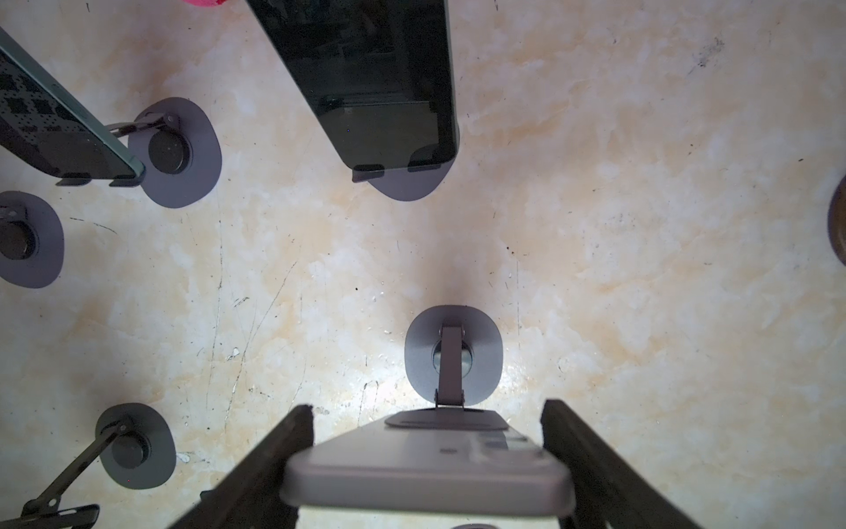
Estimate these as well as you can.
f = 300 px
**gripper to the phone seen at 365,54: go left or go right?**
left

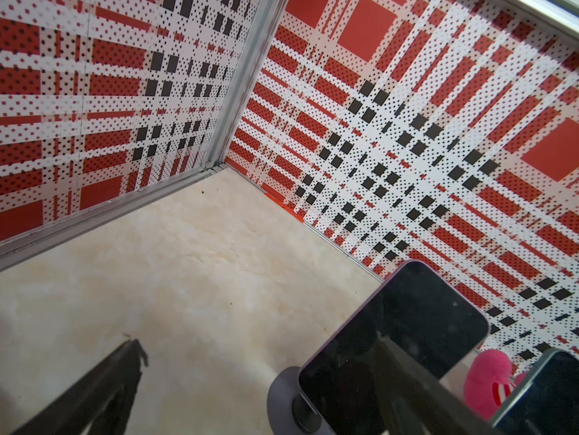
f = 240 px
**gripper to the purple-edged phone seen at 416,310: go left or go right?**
right

